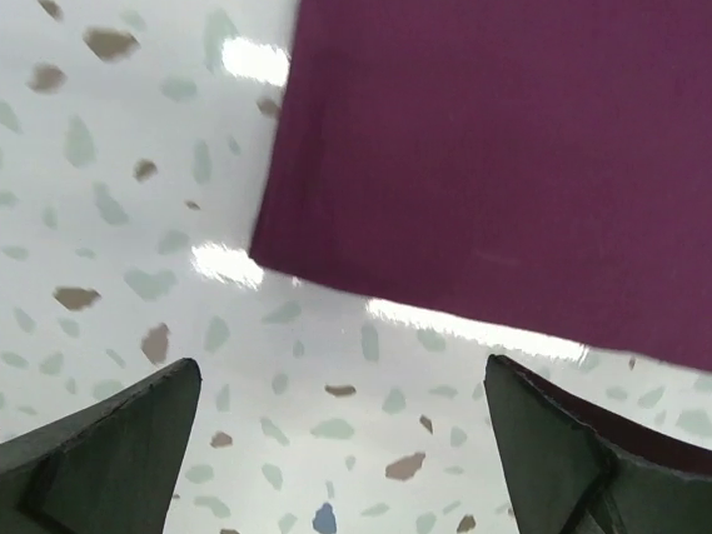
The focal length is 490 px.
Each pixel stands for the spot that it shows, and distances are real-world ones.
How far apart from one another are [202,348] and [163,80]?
0.114m

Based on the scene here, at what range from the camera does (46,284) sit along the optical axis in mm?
216

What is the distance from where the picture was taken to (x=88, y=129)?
198 mm

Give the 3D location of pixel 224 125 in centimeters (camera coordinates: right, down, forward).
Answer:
(-5.2, -5.6, 19.6)

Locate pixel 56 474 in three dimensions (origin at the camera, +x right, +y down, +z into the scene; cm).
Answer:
(-4.8, 3.4, 7.8)

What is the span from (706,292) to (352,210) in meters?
0.159

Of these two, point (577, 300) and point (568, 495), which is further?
point (577, 300)

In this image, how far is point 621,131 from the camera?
19.1 cm

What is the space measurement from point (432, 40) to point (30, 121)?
0.161 meters

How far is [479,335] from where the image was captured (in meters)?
0.218

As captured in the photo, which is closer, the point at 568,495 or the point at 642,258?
the point at 568,495

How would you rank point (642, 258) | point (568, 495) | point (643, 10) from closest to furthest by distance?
point (568, 495) → point (643, 10) → point (642, 258)

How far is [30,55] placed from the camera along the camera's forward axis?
191mm

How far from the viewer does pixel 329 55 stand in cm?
18.7

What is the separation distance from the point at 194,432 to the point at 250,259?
0.093 meters

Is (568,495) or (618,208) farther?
(618,208)

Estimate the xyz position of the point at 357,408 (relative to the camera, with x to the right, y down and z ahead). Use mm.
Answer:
(1, 67, 230)

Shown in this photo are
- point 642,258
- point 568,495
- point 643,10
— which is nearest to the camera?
point 568,495

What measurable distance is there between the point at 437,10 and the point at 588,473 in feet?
0.542

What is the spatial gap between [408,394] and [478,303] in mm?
55

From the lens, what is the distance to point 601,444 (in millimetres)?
79

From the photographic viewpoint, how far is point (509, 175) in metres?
0.197

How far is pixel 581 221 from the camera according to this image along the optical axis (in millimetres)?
201
